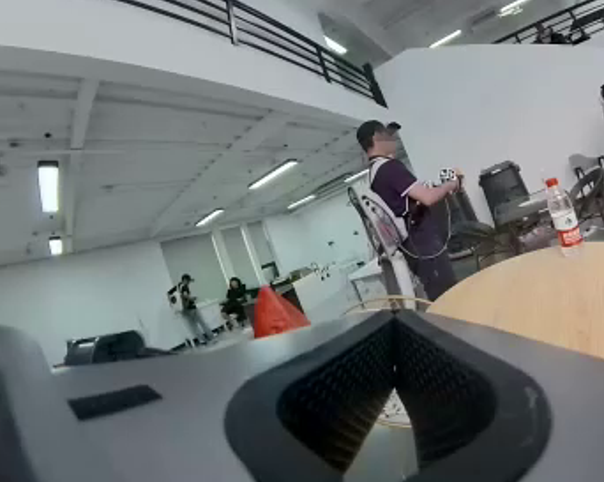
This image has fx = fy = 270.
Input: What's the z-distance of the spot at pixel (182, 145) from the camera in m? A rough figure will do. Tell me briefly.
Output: Maybe 3.1 m.
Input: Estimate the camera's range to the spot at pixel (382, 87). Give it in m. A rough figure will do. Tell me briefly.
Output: Estimated at 4.0 m.
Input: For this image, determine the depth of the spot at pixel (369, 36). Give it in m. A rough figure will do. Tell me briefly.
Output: It's 4.1 m away.
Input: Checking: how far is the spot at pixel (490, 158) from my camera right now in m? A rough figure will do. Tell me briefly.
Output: Estimated at 2.9 m.
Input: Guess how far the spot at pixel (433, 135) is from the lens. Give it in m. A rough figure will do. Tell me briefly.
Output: The depth is 3.5 m.
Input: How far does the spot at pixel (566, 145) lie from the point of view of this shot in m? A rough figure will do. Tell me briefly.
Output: The spot at pixel (566, 145) sits about 2.1 m away.
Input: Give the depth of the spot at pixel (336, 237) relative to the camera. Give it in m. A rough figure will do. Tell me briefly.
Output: The depth is 5.9 m.
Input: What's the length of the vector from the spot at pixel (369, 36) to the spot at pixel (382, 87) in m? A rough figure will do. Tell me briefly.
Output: About 1.3 m apart.
